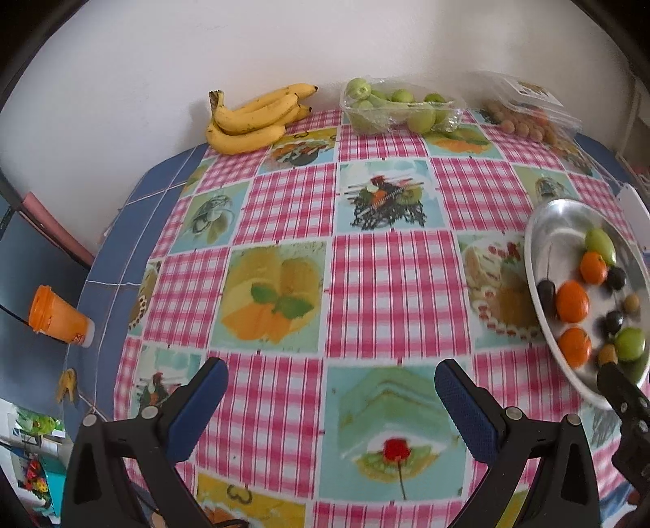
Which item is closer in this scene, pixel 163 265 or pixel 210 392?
pixel 210 392

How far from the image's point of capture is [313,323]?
0.215 meters

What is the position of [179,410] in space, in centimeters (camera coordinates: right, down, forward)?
(-5.0, 4.1, 6.4)

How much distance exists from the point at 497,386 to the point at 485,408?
12.8 cm

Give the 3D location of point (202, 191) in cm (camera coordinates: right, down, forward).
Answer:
(-21.0, -15.6, 35.3)

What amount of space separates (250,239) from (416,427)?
253 mm

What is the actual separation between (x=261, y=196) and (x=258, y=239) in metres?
0.076

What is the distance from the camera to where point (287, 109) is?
0.330m

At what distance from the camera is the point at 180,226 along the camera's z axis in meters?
0.328

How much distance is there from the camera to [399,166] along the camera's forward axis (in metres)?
0.279

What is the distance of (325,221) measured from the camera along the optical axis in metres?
0.264

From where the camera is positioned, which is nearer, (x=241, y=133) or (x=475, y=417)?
(x=475, y=417)

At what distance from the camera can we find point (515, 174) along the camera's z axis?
23.9cm

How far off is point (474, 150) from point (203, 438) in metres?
0.470

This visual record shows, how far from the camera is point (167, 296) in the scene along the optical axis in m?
0.271

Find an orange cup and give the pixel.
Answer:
(59, 319)

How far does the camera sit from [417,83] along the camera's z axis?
1.067ft

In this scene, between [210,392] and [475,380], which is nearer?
[210,392]
